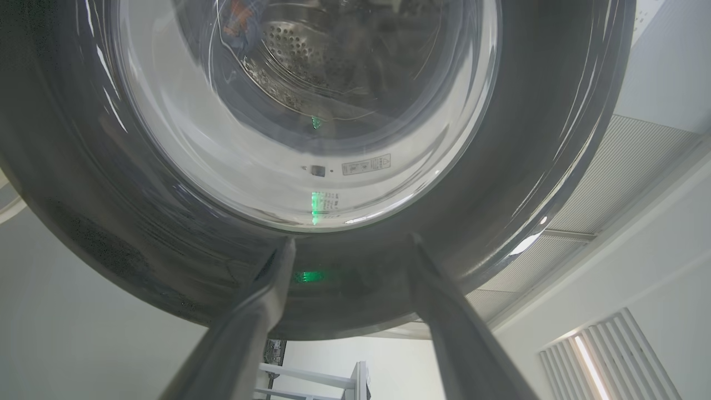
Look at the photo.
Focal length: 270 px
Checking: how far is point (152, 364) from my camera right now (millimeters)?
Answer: 658
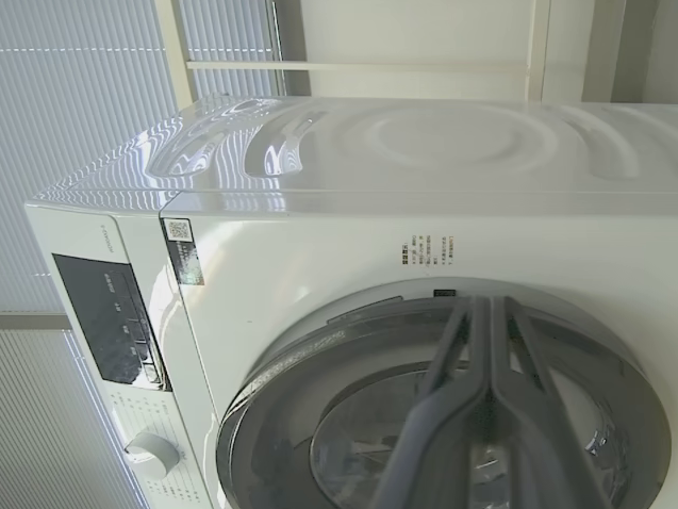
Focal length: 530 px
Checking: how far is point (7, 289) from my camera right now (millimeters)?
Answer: 1698
